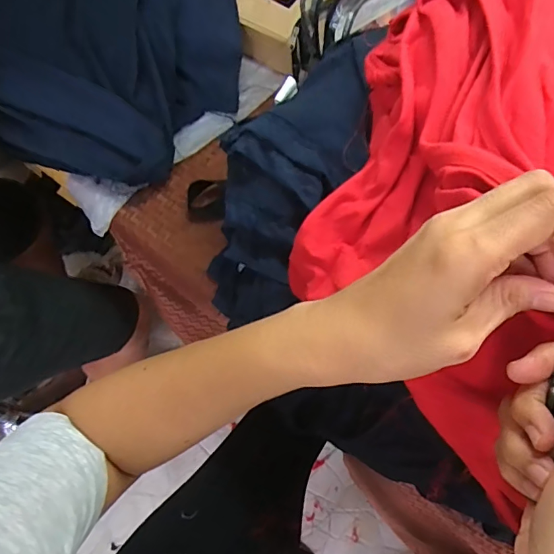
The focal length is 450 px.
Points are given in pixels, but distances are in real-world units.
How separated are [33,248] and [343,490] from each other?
0.890 m

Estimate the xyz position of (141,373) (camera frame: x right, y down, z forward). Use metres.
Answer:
(-0.088, 0.064, 0.296)

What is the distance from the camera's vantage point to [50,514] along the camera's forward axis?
25.3cm

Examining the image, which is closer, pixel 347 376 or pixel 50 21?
pixel 347 376

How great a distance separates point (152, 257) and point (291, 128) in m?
0.315

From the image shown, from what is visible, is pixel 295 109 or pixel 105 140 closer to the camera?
pixel 295 109

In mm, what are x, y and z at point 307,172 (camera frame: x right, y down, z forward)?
(26, -86, 391)

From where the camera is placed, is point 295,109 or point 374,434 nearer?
point 374,434

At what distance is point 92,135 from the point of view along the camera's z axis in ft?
2.162

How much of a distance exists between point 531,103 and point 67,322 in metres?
0.708

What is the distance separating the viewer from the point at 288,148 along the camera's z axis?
0.411 meters

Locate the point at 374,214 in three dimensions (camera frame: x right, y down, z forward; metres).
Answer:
(0.072, -0.045, 0.333)

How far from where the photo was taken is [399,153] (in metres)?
0.318

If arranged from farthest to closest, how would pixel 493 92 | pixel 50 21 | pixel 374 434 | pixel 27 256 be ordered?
pixel 27 256
pixel 50 21
pixel 374 434
pixel 493 92

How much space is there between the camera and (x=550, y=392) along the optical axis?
0.215 meters

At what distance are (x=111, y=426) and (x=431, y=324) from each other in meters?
0.219

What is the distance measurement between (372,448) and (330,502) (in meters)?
0.750

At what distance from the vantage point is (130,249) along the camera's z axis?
27.28 inches

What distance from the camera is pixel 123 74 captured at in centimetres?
69.5

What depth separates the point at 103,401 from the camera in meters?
0.301

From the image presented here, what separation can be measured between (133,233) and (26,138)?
0.204 m

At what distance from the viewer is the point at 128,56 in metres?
0.700

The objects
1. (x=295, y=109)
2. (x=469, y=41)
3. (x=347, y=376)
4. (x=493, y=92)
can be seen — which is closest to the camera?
(x=347, y=376)
